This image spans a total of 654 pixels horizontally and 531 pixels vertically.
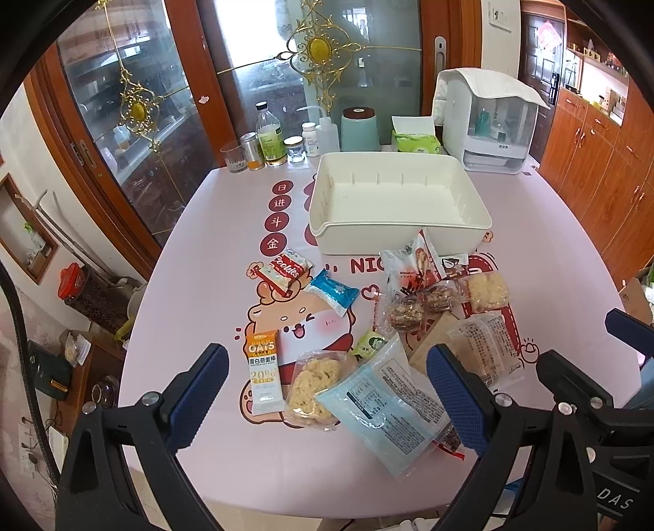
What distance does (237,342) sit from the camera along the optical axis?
1.218 feet

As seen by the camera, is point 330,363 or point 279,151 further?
point 279,151

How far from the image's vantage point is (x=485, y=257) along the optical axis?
0.407 metres

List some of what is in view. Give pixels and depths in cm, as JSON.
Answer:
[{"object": "teal canister", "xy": [360, 129], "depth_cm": 57.5}, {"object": "tissue box", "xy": [415, 141], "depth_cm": 57.6}, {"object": "blue candy", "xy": [333, 292], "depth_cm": 38.1}, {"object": "tabletop", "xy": [196, 262], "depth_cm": 48.9}, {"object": "pale blue packet", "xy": [388, 404], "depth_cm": 25.1}, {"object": "white appliance", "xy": [487, 123], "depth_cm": 45.8}]

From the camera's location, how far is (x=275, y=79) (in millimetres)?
540

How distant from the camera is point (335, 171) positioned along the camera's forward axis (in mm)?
547

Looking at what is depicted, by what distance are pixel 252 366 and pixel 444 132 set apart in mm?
759

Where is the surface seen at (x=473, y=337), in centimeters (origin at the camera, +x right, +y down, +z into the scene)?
(19.5, 7.9, 28.1)

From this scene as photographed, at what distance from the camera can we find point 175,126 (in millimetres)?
635

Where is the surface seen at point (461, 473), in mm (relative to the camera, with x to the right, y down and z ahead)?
(178, 256, 215)

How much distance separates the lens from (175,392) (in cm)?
6.8

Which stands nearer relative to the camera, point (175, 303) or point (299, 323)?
point (299, 323)

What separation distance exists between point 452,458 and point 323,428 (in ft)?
0.589

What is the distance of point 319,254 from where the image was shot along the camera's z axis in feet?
1.498

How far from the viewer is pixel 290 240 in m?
0.486

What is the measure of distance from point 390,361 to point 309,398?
4.29 inches

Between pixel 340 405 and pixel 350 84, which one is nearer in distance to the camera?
pixel 340 405

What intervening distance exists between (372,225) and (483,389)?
323 mm
